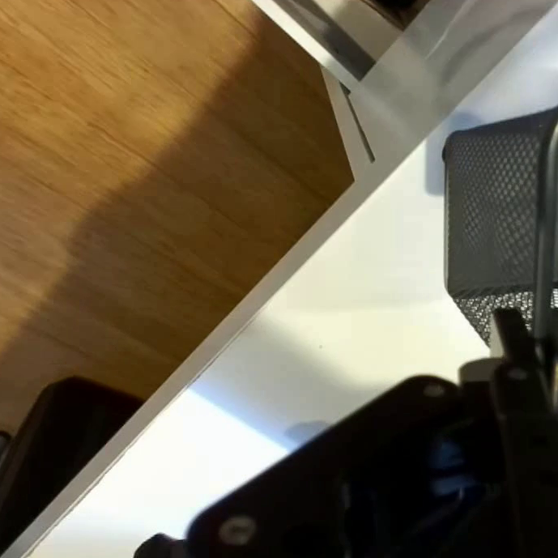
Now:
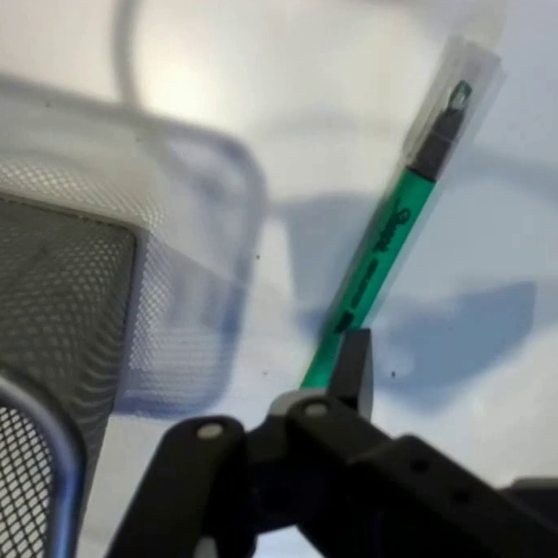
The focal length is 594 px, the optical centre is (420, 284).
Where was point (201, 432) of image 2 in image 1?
on the gripper
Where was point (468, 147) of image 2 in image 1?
out of view
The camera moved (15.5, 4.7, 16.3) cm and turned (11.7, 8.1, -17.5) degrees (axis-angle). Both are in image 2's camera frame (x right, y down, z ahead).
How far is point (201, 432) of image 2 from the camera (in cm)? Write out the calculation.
Match in image 1: it moves with the camera, so can't triangulate
Estimated depth ≈ 10.6 cm
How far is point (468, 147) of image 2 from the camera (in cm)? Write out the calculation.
Match in image 1: out of view, so can't triangulate
Estimated depth ≈ 19.3 cm
